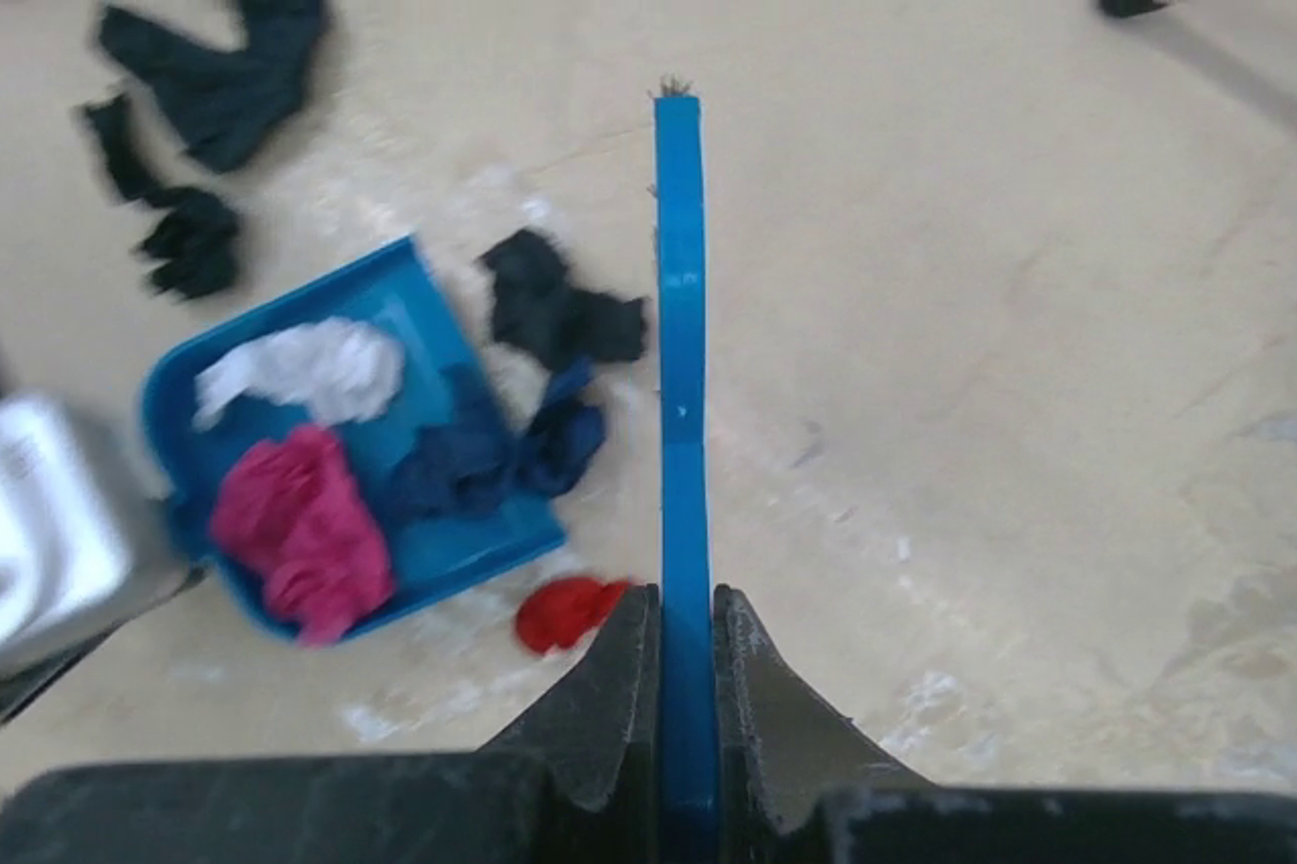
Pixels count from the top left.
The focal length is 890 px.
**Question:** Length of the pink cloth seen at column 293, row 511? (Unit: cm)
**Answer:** 6.8

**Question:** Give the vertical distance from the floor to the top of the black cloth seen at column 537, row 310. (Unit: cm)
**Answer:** 1.6

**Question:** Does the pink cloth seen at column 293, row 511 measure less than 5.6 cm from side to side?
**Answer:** Yes.

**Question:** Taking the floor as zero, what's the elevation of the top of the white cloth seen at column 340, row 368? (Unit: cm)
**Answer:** 4.2

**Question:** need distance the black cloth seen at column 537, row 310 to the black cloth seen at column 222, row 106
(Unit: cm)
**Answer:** 13.9

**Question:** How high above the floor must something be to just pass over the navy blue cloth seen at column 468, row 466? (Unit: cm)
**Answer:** 2.6

